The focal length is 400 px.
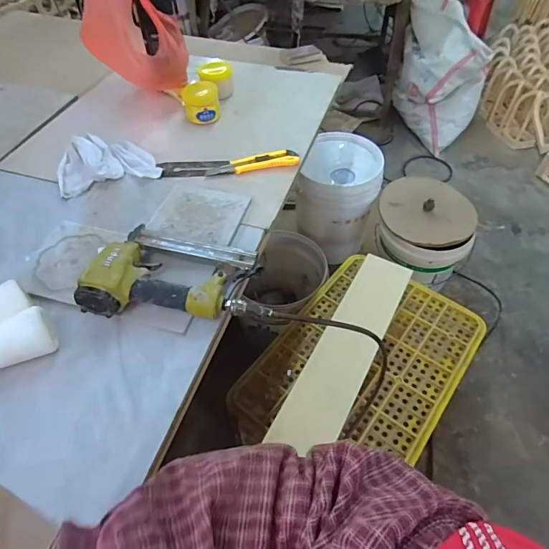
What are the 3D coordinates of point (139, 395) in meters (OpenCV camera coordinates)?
(-0.173, 0.155, 0.512)

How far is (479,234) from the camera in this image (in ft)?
5.54

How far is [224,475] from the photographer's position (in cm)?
22.8

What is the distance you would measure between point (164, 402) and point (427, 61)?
186.8cm

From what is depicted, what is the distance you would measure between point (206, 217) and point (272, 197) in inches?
5.05

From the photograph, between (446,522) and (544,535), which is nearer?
(446,522)

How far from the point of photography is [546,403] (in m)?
1.21

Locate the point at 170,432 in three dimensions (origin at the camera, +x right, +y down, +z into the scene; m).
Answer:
(-0.127, 0.194, 0.490)

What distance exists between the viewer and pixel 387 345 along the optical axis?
1.00 m

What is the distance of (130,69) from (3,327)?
2.307 ft

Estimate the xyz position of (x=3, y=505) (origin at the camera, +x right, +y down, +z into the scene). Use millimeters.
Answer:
(-195, 167, 288)

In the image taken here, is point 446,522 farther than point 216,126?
No

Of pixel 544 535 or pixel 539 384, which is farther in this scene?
pixel 539 384

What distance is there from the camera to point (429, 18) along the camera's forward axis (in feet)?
5.91

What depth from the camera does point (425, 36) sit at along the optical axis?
184.6 centimetres

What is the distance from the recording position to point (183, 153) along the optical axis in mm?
836

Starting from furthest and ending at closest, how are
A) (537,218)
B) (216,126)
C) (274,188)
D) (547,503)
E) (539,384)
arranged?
(537,218), (539,384), (547,503), (216,126), (274,188)

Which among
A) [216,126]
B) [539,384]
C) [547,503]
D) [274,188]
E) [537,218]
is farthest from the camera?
[537,218]

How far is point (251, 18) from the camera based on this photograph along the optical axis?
75.00 inches

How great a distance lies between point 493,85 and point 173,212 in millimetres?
2105

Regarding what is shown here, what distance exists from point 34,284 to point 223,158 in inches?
16.61

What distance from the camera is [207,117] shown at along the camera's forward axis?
89.4cm

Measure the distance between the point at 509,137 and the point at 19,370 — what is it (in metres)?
2.24
